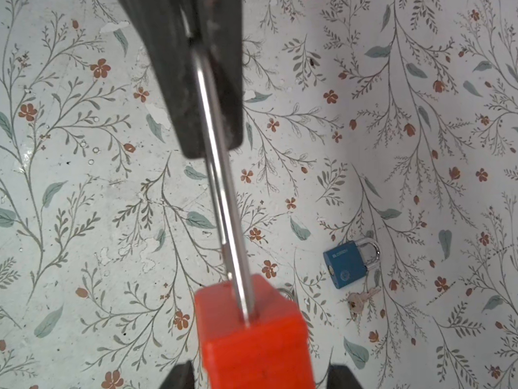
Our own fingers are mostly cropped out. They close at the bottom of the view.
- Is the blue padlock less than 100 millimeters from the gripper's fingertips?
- No
